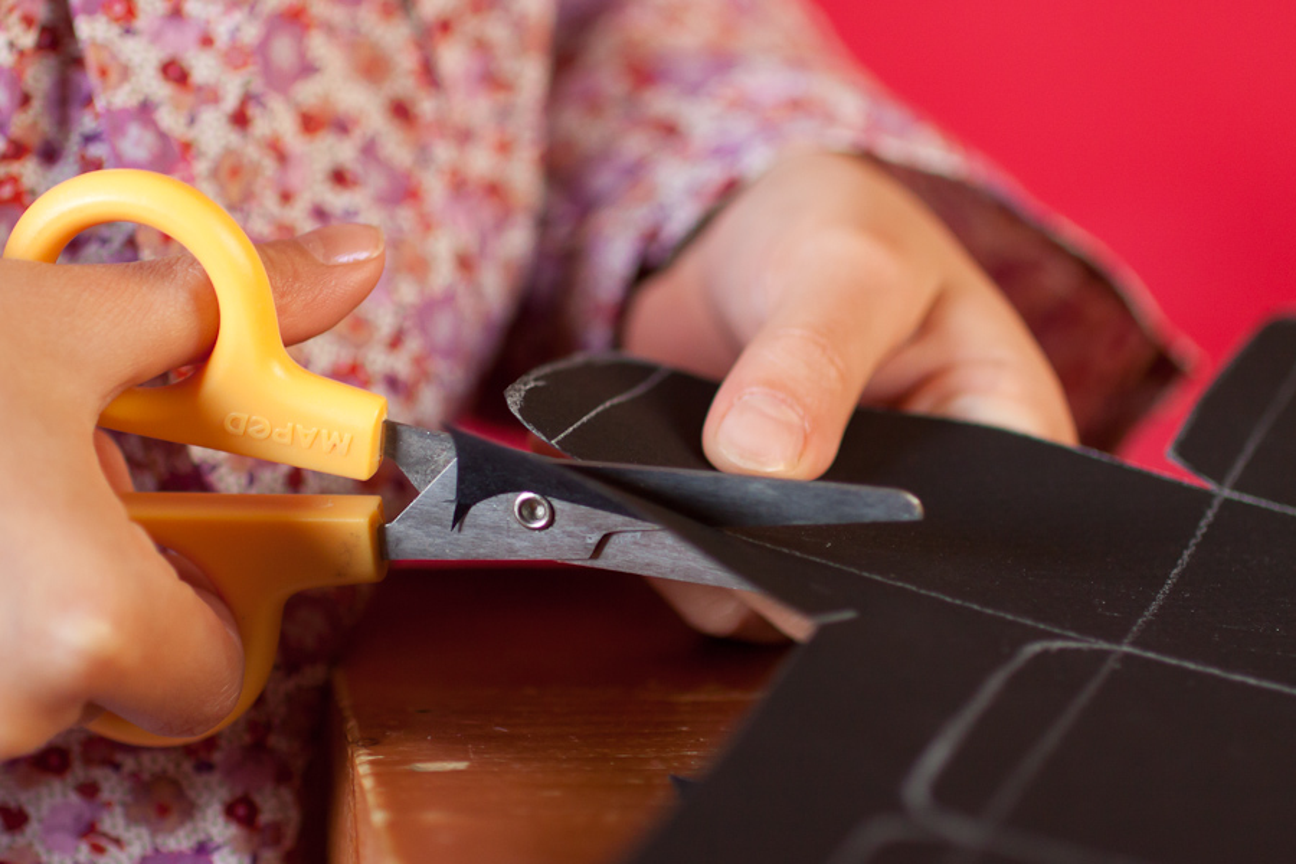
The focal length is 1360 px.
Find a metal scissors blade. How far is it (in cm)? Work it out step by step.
Position in the image: (595, 507)
Edges: (388, 524), (919, 516)
Span in the image = √((919 - 388)² + (524 - 516)²) = 531 px
True span ≈ 7.0 cm
Depth = focal length × true span / span in the image = 1360 × 7.0 / 531 = 17.9 cm
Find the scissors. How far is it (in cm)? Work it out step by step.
Position in the image: (357, 442)
Edges: (5, 255), (919, 514)
Span in the image = √((919 - 5)² + (514 - 255)²) = 950 px
True span ≈ 12.5 cm
Depth = focal length × true span / span in the image = 1360 × 12.5 / 950 = 17.9 cm
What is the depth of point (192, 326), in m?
0.173
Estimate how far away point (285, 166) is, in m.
0.240
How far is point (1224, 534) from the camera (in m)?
0.200
